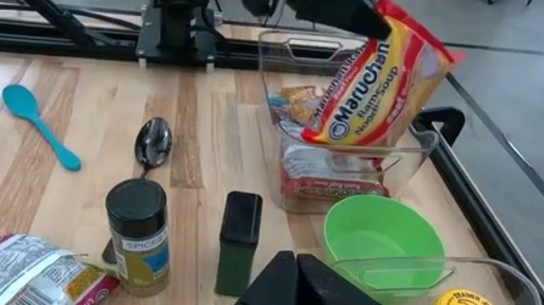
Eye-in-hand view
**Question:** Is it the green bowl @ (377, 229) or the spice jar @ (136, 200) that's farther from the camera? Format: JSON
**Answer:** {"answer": "green bowl"}

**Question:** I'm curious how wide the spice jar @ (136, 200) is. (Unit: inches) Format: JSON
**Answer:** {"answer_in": 1.6}

